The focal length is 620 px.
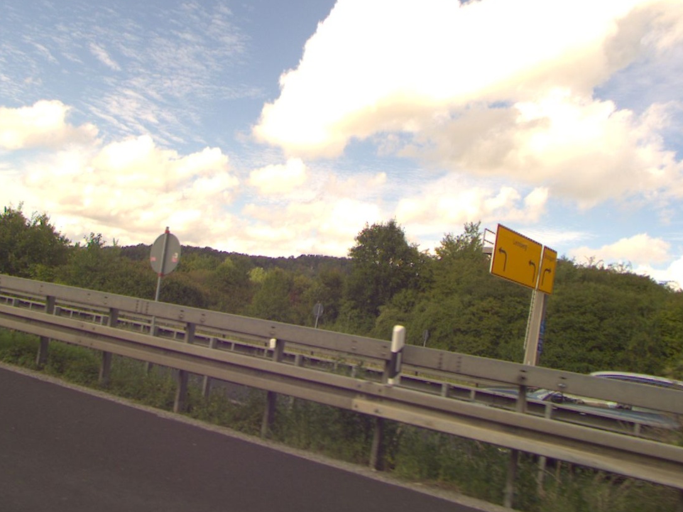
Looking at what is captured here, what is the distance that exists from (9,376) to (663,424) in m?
7.34

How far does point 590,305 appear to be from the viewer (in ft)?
132

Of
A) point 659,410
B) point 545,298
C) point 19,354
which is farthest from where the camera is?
point 545,298

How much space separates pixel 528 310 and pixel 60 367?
129ft

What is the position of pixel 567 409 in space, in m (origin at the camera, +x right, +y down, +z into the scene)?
(2.82, 1.87, 8.10)

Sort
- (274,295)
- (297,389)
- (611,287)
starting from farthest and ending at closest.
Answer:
(274,295)
(611,287)
(297,389)

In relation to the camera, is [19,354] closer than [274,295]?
Yes

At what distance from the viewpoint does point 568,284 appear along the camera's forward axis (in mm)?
44253

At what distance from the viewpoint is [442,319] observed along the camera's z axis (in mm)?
47028

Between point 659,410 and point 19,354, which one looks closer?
point 659,410

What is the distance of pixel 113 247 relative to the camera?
40083 mm

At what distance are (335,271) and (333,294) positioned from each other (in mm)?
2173

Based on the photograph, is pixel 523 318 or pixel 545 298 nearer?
pixel 545 298

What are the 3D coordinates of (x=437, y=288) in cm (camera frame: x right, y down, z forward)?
(749, 251, 5022)

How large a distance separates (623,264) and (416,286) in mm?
15387

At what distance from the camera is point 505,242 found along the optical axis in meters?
32.7

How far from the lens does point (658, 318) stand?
128ft

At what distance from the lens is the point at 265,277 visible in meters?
60.1

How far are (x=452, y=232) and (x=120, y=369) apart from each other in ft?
155

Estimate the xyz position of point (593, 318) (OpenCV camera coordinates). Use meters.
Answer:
(15.44, 3.80, 40.10)

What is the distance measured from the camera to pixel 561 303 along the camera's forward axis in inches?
1662

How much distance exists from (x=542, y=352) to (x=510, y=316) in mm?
7060

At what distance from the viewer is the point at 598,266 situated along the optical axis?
163 feet
